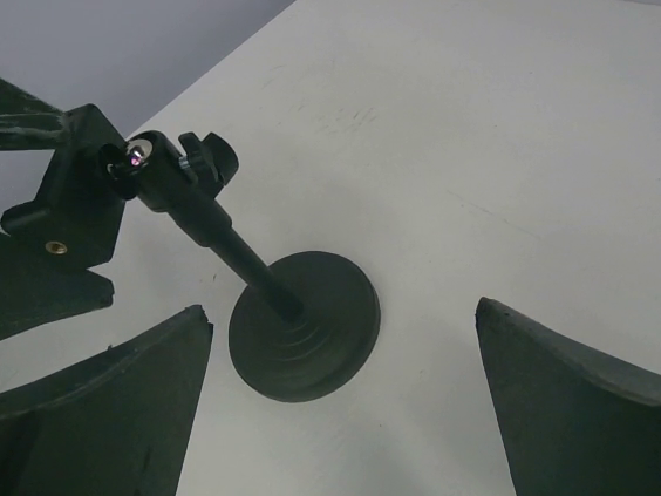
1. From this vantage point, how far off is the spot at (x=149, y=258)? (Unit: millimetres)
430 millimetres
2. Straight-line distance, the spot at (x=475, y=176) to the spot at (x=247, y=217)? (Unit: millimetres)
199 millimetres
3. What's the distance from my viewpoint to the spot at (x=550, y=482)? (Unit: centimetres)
9.5 centimetres
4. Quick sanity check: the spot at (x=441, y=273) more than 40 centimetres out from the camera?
no
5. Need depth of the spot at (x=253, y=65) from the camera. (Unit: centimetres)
57.3 centimetres
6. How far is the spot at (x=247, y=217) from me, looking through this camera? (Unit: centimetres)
41.5 centimetres
